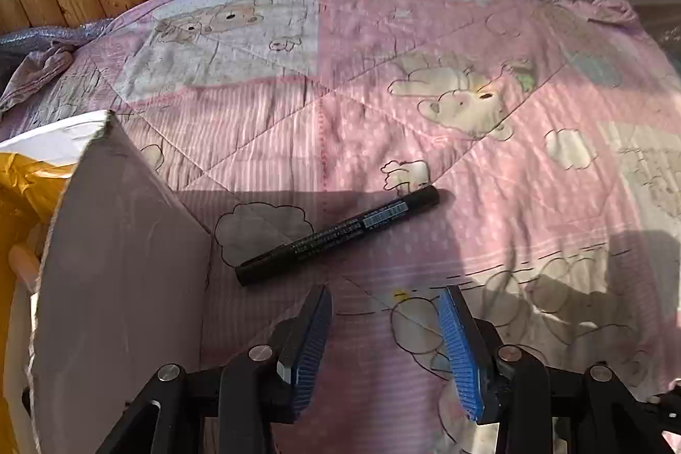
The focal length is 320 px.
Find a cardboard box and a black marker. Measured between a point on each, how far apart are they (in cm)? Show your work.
Cardboard box: at (122, 274), depth ≈ 8.9 cm
Black marker: at (338, 234), depth ≈ 18.3 cm
Offset in the image plane ≈ 7.4 cm
Depth offset = 18.3 − 8.9 = 9.4 cm
Straight-line distance = √(offset in the image plane² + depth offset²) = √(7.4² + 9.4²) = 12.0 cm
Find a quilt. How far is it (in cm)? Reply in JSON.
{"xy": [487, 181], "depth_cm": 22.2}
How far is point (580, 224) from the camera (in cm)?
21.4
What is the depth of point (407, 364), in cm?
16.3
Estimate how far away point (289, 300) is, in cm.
17.4
